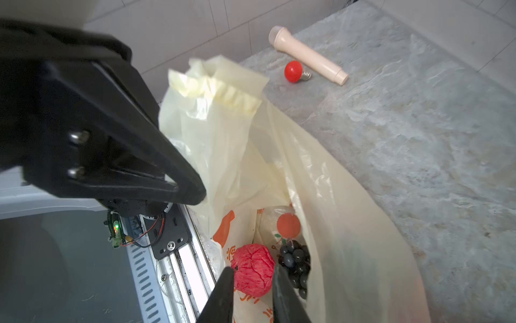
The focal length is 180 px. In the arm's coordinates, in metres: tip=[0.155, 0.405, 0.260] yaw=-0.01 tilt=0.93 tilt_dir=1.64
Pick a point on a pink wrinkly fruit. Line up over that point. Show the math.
Pink wrinkly fruit: at (253, 282)
Spot straight below the gripper: (264, 269)
Error right in the image ≈ -0.016 m
Error up in the image ≈ -0.015 m
Image right, in the arm's axes = (cos(yaw), sin(yaw)) = (cos(-0.01), sin(-0.01)) = (1.000, -0.010)
Image up, in the arm's axes = (-sin(yaw), cos(yaw)) = (0.010, 1.000)
Move = error right × image right + error up × image up = -0.016 × (1.000, -0.010) + (-0.015) × (0.010, 1.000) = (-0.016, -0.015) m
Target = tip + move = (0.155, 0.405) + (-0.016, -0.015) = (0.139, 0.390) m
Length of the move = √((-0.016)² + (-0.015)²) = 0.022 m
Lined up already (within 0.02 m)? 0.022 ≥ 0.02, so no
